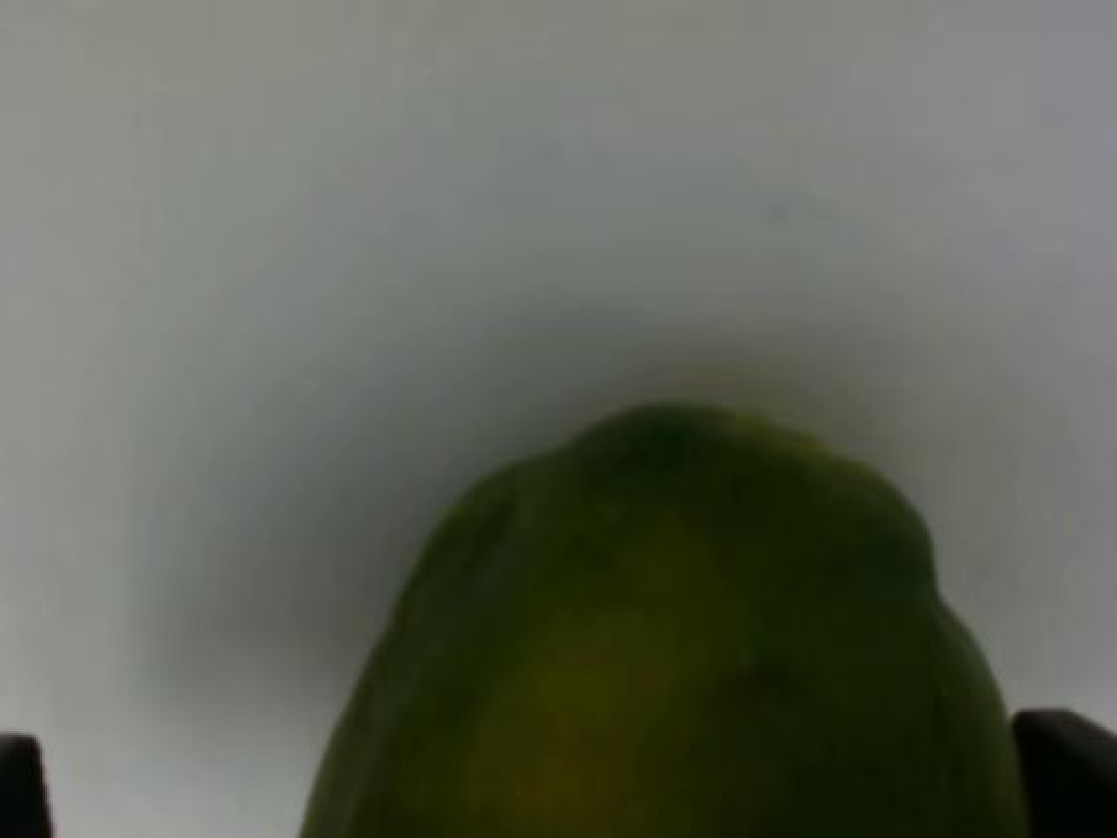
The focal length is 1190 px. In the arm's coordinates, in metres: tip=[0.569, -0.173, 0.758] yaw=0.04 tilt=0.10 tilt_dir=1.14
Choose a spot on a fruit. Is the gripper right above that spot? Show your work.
Fruit: at (675, 702)
Spot straight below the gripper: (506, 658)
Offset right in the image ≈ 0.011 m
Offset up in the image ≈ 0.021 m (measured in the arm's xy plane; from this camera angle, the point appears below the landing spot)
Image right, in the arm's axes = (cos(yaw), sin(yaw)) = (cos(0.04), sin(0.04)) = (0.999, 0.040)
Image up, in the arm's axes = (-sin(yaw), cos(yaw)) = (-0.040, 0.999)
Move = offset right × image right + offset up × image up = 0.011 × (0.999, 0.040) + 0.021 × (-0.040, 0.999) = (0.010, 0.021) m
New position = tip + move = (0.569, -0.173) + (0.010, 0.021) = (0.579, -0.152) m
Length of the move = √(0.010² + 0.021²) = 0.023 m
Lined up (within 0.02 m)? 0.023 ≥ 0.02, so no
